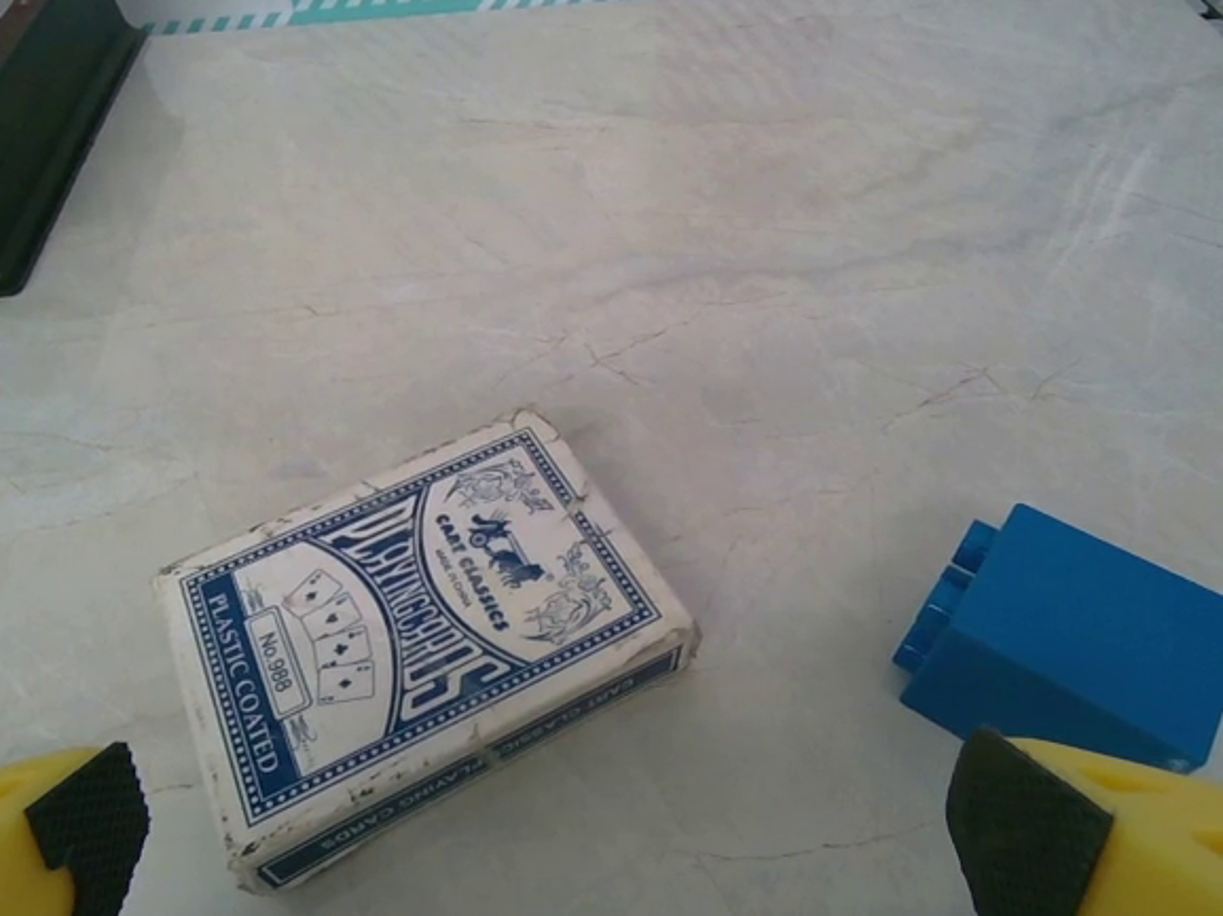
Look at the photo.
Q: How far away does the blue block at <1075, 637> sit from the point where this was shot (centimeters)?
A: 13.4
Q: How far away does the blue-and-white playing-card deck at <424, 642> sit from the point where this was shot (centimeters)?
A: 15.5
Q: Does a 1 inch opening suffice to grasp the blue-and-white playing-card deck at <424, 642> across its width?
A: No
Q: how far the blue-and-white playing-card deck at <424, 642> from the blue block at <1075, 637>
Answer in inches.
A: 4.4
